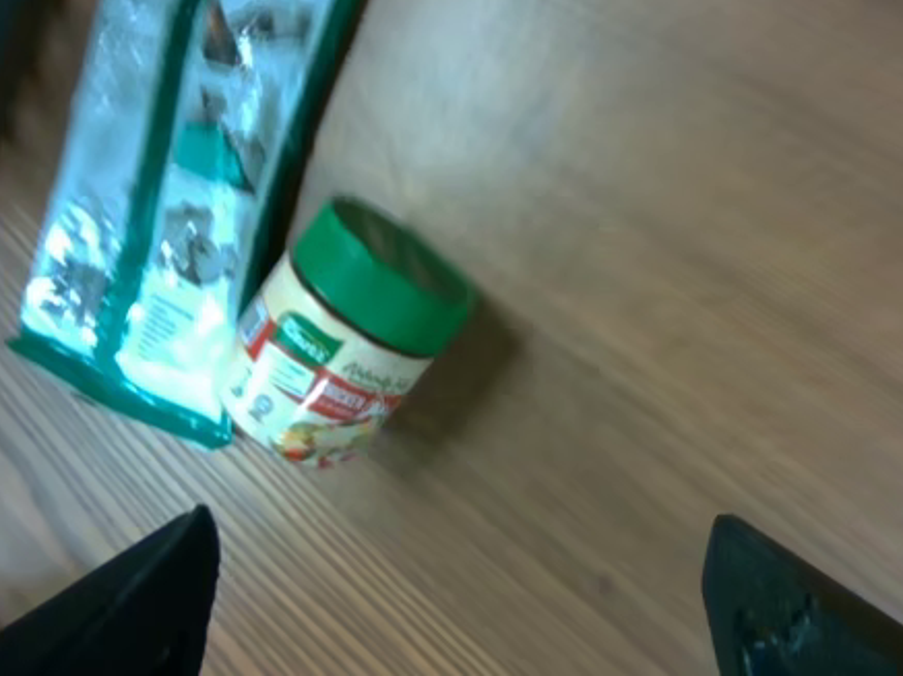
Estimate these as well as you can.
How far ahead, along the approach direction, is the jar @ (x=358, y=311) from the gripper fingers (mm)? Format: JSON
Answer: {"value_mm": 127}
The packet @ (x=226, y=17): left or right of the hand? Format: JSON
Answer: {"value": "left"}
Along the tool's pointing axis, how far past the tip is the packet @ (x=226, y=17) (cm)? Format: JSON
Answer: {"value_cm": 24.0}
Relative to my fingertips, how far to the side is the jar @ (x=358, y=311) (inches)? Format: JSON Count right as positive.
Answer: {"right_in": -1.3}
